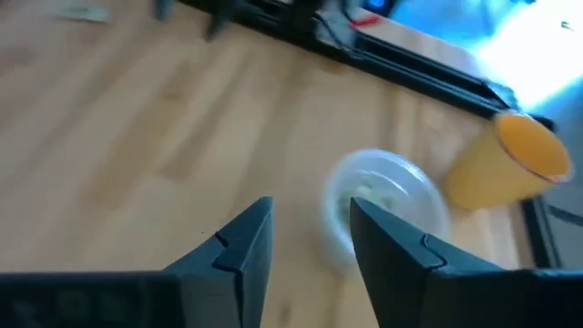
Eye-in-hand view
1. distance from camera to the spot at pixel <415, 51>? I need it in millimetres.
approximately 537 mm
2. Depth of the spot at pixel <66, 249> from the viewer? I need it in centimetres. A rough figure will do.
approximately 24 cm
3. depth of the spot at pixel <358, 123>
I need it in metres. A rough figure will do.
approximately 0.40 m
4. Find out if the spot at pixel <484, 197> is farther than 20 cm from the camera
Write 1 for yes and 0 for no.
1
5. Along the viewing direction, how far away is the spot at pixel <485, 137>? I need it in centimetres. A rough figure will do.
approximately 31 cm
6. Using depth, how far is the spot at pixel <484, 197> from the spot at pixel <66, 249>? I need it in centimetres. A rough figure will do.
approximately 41 cm
